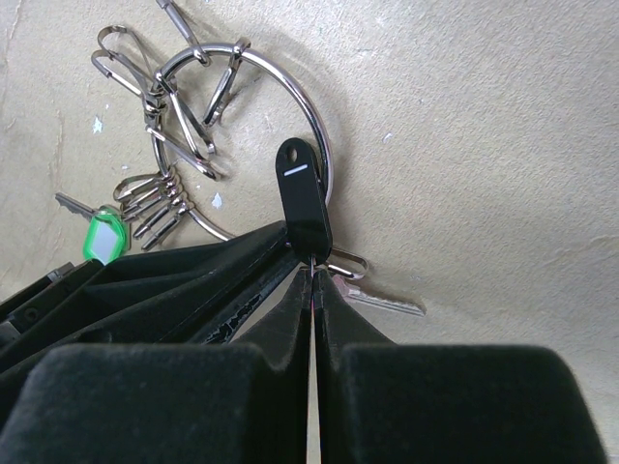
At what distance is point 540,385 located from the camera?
3.2 cm

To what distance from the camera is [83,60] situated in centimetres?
16.9

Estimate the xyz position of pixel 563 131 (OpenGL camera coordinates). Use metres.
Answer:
(0.075, 0.032, -0.113)

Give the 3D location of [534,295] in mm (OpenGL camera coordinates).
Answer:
(78, -21, -135)

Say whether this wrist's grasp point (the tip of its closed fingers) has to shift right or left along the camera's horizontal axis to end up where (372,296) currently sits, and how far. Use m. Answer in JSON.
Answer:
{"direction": "right", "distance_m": 0.025}

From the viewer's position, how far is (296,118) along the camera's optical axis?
14.3 cm

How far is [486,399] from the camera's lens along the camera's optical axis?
31 mm

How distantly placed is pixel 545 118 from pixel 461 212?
38mm

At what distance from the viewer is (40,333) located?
0.391 feet

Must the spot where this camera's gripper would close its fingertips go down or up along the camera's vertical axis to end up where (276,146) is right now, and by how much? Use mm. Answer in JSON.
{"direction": "up", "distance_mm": 52}

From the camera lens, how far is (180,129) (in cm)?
16.3

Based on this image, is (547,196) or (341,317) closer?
(341,317)

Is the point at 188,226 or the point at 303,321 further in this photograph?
the point at 188,226

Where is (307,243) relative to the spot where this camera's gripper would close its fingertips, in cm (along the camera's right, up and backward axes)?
(-0.2, 1.3, 0.0)

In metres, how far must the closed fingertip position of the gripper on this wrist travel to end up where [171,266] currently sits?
0.062

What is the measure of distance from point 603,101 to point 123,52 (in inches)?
6.96

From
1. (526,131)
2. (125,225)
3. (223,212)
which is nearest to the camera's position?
(526,131)

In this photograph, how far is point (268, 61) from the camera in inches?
5.20

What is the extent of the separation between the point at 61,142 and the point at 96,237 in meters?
0.052

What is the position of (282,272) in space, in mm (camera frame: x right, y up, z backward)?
(-13, -14, -152)

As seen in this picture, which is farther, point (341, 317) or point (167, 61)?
point (167, 61)

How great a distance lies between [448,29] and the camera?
11.4 centimetres

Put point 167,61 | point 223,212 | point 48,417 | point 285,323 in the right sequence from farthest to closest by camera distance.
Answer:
point 223,212 > point 167,61 > point 285,323 > point 48,417

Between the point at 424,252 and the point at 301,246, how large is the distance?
4.7cm

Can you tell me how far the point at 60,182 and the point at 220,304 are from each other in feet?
0.460

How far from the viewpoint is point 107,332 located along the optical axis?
0.112 metres

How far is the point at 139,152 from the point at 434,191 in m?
0.134
